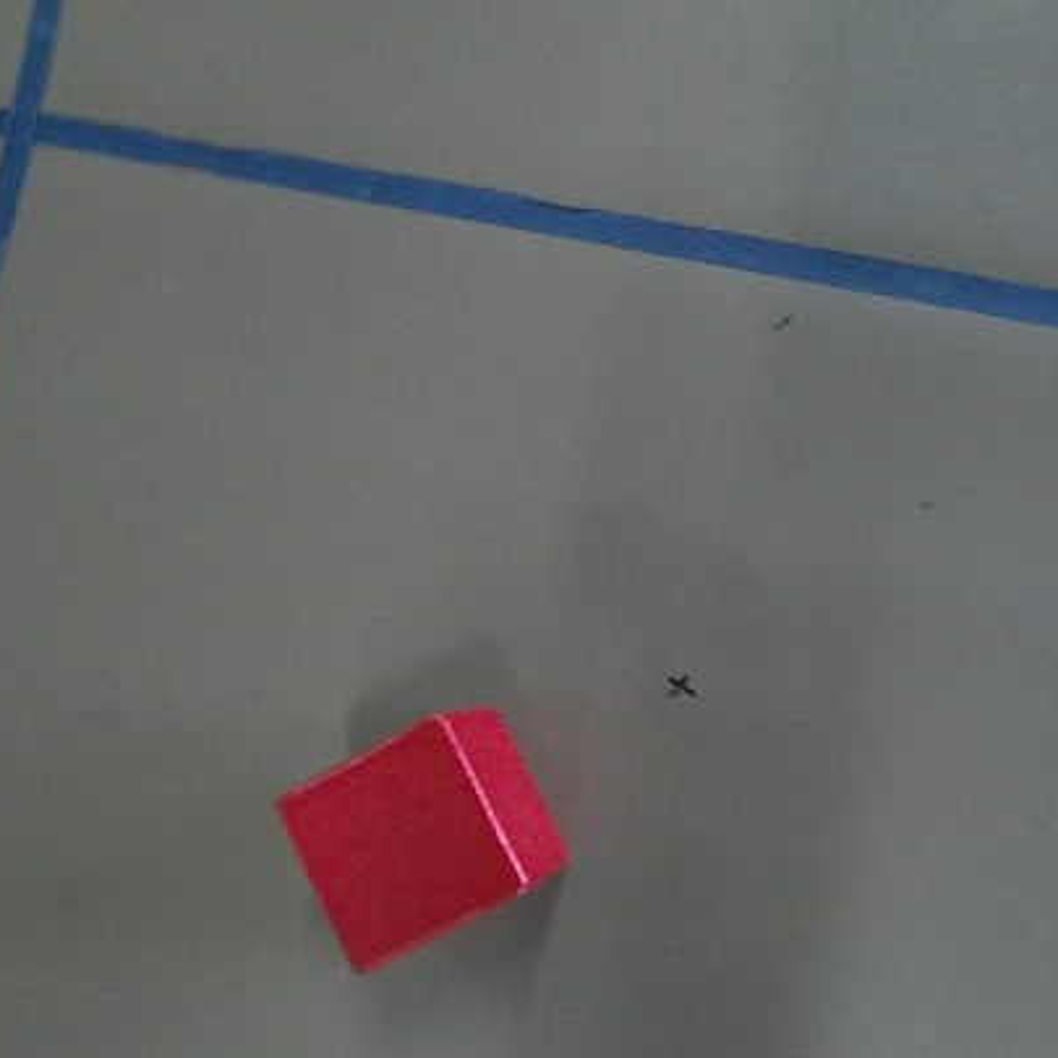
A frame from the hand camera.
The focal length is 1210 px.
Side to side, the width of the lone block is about 6.6 centimetres.
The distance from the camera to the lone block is 29.5 centimetres.
